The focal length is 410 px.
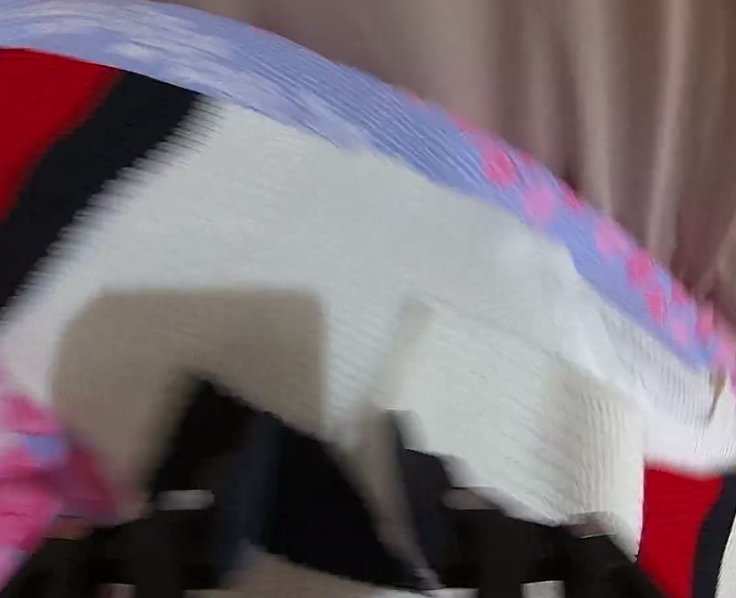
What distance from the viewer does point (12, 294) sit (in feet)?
0.380

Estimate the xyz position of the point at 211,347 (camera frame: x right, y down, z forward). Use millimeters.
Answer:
(-57, 17, 141)

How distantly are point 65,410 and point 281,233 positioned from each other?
0.115 meters

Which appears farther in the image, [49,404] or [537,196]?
[537,196]

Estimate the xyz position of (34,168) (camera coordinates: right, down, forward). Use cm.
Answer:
(-16.1, -6.8, 14.5)

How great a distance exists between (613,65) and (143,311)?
0.347 m

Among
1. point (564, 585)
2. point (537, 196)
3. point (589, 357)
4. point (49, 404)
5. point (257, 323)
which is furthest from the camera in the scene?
point (537, 196)

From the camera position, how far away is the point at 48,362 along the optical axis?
0.112 meters

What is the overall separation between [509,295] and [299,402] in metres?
0.131

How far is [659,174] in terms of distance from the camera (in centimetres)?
28.4

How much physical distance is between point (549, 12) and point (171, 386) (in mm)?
338

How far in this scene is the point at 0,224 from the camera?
0.126m

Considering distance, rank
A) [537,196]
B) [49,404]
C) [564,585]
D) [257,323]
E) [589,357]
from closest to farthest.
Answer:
[564,585] → [49,404] → [257,323] → [589,357] → [537,196]

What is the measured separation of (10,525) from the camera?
78 mm

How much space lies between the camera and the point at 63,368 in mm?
114

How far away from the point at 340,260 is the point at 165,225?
7.8 cm

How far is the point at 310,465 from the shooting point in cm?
13.2

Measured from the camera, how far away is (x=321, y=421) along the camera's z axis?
14.3cm

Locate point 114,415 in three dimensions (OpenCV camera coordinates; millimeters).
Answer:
(-84, 38, 114)

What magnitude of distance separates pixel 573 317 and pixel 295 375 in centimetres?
17.7

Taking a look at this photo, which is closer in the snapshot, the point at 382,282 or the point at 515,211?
the point at 382,282

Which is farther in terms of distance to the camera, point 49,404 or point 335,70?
point 335,70

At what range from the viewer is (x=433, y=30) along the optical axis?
27.7cm
